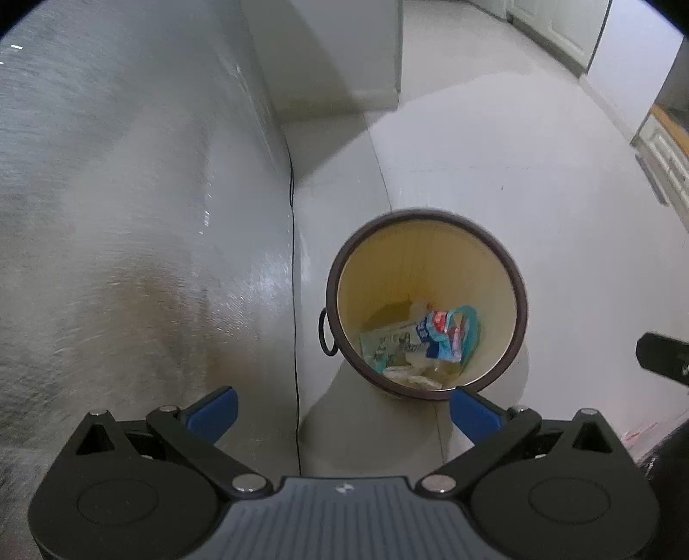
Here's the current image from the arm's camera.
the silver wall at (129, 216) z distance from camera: 16.1cm
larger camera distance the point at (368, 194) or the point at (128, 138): the point at (368, 194)
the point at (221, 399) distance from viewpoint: 12.1cm
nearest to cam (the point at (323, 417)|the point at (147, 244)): the point at (147, 244)
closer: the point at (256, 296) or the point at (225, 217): the point at (225, 217)
